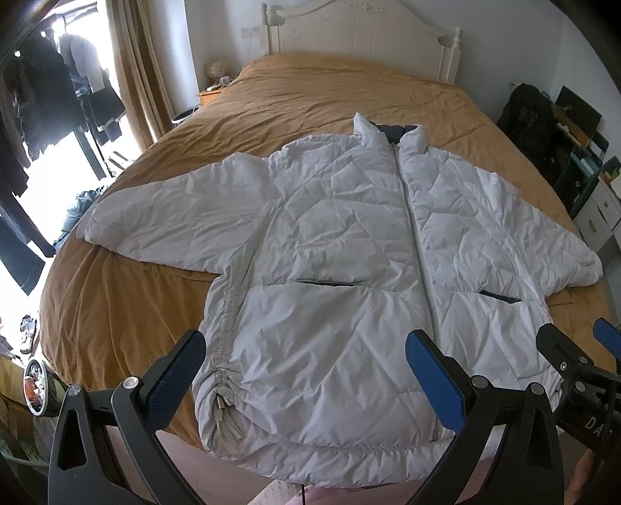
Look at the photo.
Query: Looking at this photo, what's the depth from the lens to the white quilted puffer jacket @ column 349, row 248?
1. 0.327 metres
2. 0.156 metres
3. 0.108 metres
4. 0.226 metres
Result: 1
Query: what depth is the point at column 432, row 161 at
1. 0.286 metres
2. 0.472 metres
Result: 2
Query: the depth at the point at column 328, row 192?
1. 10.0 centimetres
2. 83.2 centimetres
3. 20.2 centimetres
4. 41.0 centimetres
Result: 4
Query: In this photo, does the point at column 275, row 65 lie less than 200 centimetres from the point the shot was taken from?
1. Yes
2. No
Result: 1
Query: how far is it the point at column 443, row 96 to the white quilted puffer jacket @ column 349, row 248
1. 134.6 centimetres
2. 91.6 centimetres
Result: 1
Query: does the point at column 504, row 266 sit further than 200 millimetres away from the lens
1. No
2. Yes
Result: 2
